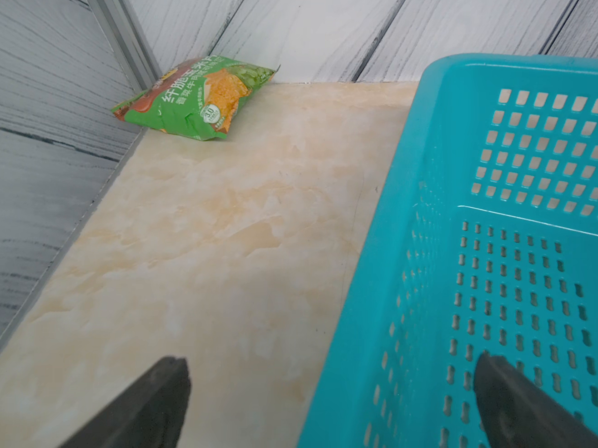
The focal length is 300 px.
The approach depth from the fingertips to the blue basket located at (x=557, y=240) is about 4.4 inches.
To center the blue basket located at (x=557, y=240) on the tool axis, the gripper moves 6.6 inches to the right and 1.5 inches down.
